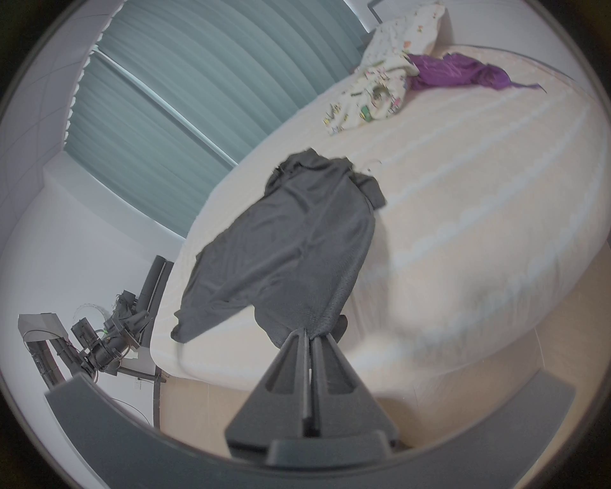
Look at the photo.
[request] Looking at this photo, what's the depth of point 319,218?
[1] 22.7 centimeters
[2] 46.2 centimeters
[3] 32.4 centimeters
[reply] 1
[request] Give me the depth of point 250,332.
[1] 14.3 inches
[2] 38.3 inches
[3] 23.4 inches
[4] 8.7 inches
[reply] 4
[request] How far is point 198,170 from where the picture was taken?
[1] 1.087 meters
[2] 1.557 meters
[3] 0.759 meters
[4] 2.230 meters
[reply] 2
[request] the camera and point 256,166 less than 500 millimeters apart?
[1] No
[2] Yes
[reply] 1
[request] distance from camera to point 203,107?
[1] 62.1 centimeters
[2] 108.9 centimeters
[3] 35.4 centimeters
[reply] 2
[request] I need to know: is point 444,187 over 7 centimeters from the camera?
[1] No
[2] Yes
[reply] 2
